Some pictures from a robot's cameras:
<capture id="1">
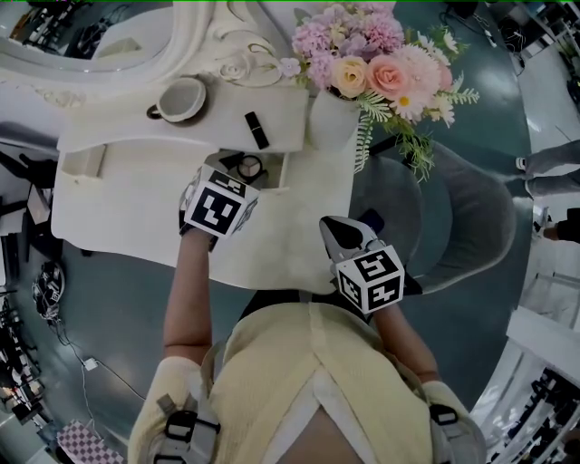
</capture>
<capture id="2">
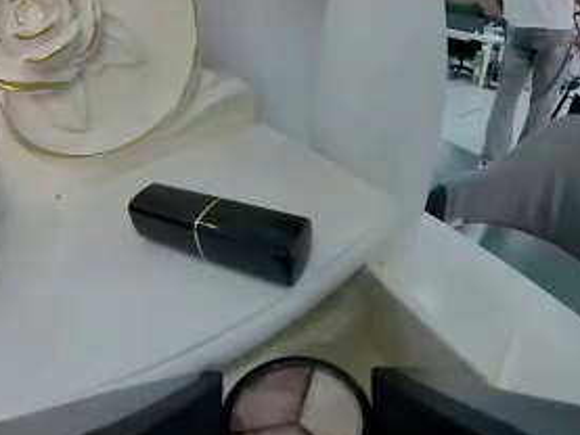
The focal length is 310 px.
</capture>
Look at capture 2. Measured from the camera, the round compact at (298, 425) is 85 mm away.
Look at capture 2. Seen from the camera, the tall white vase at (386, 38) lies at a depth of 150 mm.
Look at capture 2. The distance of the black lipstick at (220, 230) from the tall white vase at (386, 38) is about 132 mm.
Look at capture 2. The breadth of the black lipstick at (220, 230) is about 24 mm.
